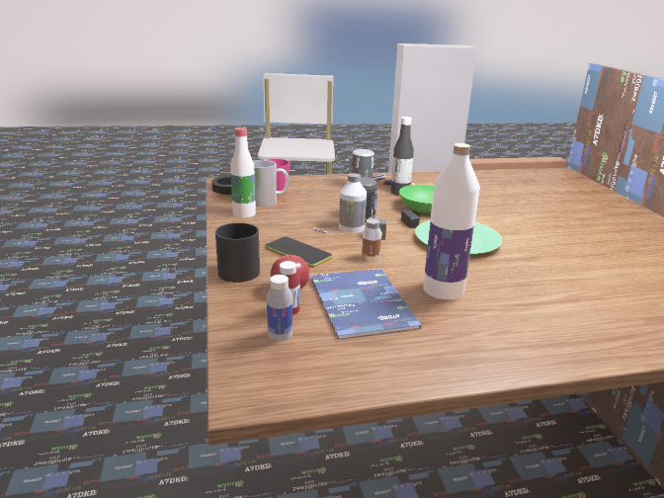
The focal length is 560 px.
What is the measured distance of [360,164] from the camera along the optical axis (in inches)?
65.78

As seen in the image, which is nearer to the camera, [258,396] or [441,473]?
[258,396]

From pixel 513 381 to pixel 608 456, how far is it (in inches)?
45.93

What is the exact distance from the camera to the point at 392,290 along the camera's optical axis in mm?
1149

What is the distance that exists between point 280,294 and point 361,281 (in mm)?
269

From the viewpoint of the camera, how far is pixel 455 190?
1.043m

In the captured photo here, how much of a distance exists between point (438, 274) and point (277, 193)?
0.646 m

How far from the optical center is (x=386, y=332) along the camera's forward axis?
1025mm

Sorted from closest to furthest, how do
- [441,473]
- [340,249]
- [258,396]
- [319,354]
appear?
1. [258,396]
2. [319,354]
3. [340,249]
4. [441,473]

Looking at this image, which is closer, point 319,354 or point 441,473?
point 319,354

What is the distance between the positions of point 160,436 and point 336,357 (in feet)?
3.735

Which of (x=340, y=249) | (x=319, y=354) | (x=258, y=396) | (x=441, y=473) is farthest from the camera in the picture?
(x=441, y=473)

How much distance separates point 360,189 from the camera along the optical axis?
1.402 metres

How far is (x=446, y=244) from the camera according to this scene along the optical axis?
1.091 meters

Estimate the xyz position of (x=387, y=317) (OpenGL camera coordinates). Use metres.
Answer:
(0.106, -0.130, -1.056)

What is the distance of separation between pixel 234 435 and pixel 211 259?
21.44 inches

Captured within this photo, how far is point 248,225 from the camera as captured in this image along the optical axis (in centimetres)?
121.8

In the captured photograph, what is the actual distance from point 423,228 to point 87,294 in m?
1.845

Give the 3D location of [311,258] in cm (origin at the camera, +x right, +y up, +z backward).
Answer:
(-4.5, -2.1, -127.9)

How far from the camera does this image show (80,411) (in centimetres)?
195.1

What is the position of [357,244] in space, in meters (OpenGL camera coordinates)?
(0.063, 0.011, -1.373)

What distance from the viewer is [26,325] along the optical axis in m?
2.415
